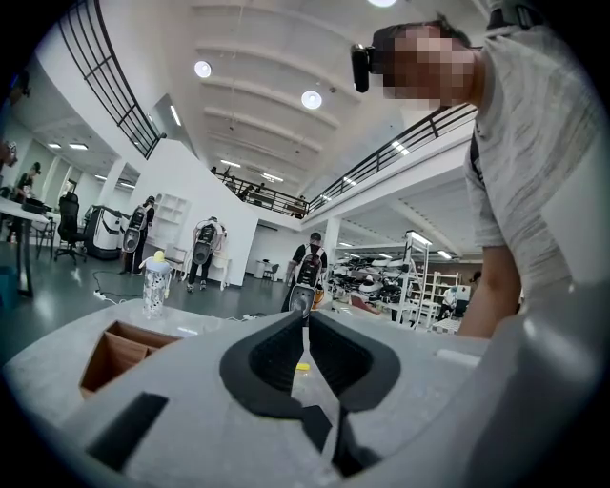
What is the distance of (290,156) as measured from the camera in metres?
5.757

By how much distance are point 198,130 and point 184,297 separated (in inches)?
232.66

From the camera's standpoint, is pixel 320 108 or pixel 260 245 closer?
pixel 320 108

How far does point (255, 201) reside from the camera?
519.2 centimetres

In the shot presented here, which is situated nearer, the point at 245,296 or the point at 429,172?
the point at 429,172

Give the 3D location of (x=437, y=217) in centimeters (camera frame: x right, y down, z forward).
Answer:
(305.4, -54.9, 261.7)

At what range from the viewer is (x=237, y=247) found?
11.599 ft

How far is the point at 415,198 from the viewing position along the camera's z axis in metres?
2.370

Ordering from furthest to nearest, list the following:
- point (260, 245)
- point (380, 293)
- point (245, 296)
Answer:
1. point (260, 245)
2. point (245, 296)
3. point (380, 293)

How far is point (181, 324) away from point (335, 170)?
5358 mm

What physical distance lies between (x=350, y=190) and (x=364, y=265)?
1763 millimetres

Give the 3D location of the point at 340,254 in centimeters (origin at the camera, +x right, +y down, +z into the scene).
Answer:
(89.2, 32.0, 360.5)

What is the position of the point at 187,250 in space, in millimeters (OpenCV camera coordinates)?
(-2909, 214, 2948)

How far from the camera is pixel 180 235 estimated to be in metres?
2.882

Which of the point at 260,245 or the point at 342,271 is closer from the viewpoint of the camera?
the point at 342,271

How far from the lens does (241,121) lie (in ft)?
13.371

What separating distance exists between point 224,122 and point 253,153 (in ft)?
6.015

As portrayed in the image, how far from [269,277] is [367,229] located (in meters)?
3.995

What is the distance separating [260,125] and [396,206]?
17.004 feet

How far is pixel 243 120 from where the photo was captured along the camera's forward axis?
158.69 inches

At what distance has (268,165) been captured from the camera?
6260 millimetres

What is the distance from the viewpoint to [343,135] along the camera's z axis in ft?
13.043

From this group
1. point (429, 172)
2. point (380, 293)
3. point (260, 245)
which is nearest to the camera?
point (429, 172)
